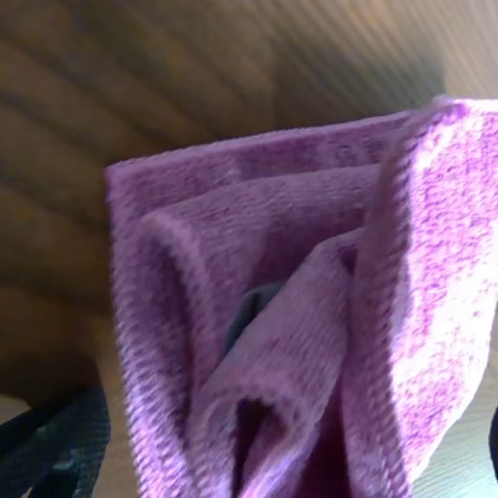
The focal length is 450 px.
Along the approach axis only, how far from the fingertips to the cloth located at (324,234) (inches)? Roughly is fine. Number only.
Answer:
1
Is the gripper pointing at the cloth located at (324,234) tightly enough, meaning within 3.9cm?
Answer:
Yes.
